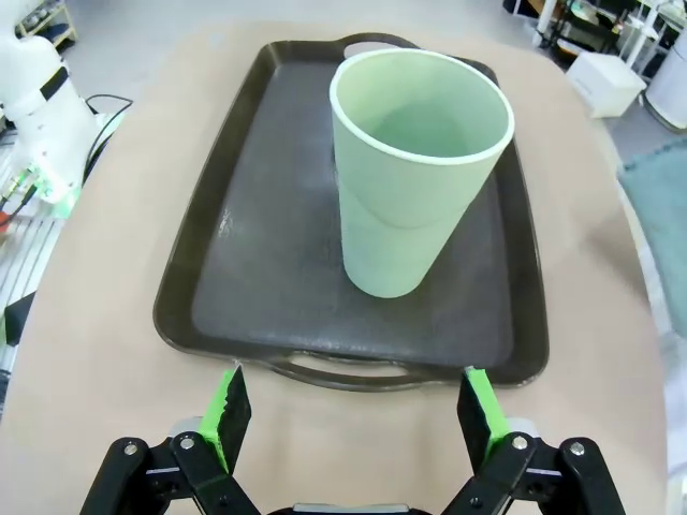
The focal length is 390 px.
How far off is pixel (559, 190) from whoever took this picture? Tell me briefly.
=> About 13.9 inches.
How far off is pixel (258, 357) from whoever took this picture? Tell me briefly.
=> About 10.1 inches.
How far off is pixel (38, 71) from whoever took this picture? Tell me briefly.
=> About 13.6 inches.
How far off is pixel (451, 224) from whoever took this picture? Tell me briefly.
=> About 8.1 inches.
